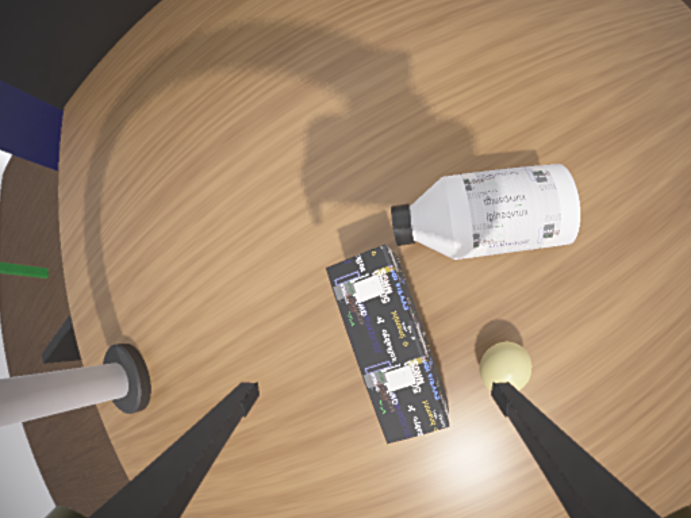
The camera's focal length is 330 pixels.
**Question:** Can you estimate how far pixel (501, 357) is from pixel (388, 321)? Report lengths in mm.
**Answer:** 84

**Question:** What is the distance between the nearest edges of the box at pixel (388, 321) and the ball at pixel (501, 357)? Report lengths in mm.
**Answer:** 30

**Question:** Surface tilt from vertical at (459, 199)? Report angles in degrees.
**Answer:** 82

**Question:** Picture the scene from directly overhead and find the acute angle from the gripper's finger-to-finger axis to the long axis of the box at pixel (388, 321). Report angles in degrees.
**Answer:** 71

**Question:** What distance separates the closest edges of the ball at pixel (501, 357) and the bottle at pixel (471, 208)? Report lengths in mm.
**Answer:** 65

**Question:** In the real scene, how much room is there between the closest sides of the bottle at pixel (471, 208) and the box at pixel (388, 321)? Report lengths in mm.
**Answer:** 5

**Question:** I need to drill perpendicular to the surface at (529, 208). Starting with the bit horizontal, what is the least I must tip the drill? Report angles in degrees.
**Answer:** 75

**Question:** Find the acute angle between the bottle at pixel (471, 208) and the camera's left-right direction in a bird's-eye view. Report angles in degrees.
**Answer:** 6

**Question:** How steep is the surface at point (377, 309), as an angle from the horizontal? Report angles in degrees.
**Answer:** 0

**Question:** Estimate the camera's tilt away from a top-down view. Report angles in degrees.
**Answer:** 18

